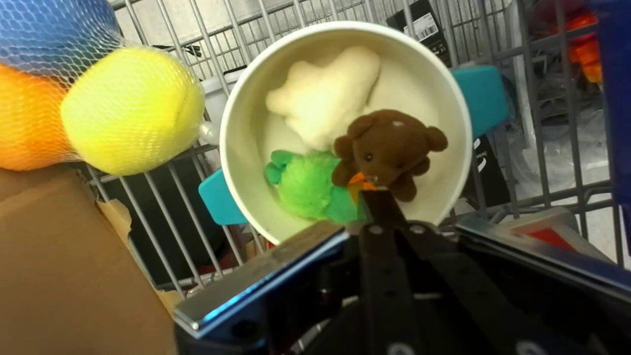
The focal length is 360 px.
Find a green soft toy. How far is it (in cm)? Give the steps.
Pixel: (316, 200)
Edges: (309, 218), (312, 153)
Size in pixels = sqrt((312 - 309)**2 + (218 - 153)**2) = 65 px
Physical size ~ 4.0 cm
Depth = focal length * physical size / size in pixels = 360 * 4.0 / 65 = 22.2 cm
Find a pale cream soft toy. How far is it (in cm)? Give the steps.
Pixel: (318, 100)
Edges: (292, 129), (364, 47)
Size in pixels = sqrt((364 - 292)**2 + (129 - 47)**2) = 109 px
Physical size ~ 5.8 cm
Depth = focal length * physical size / size in pixels = 360 * 5.8 / 109 = 19.2 cm
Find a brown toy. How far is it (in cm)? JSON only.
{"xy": [384, 147], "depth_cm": 16.3}
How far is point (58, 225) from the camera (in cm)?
24.7
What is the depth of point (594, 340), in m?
0.090
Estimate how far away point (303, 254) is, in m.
0.112
